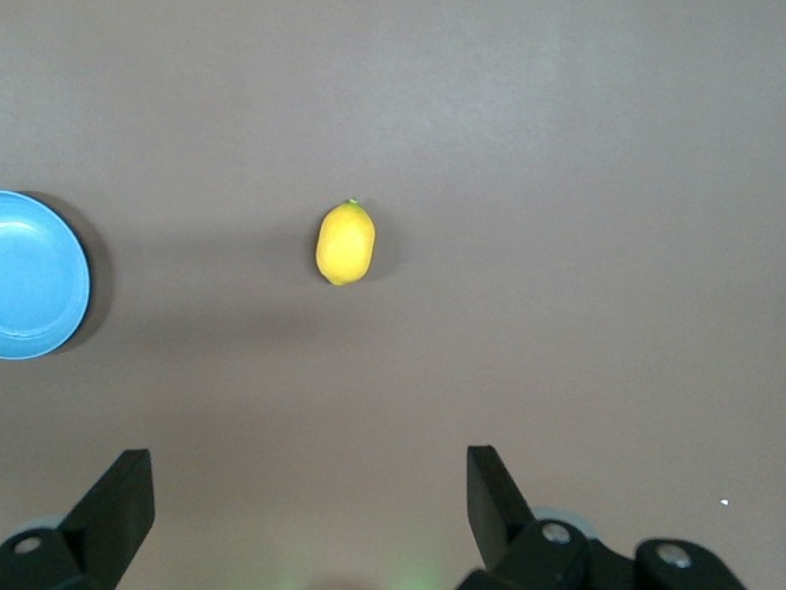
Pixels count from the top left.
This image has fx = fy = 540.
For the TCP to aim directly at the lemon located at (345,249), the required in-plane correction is 1.3 centimeters right and 2.5 centimeters up.
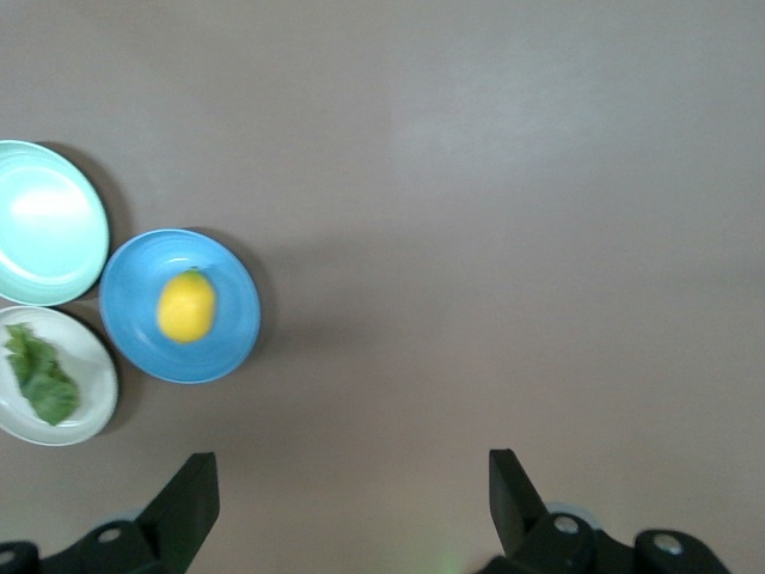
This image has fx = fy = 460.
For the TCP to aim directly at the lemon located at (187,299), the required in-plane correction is 21.2 centimeters left and 0.6 centimeters up.
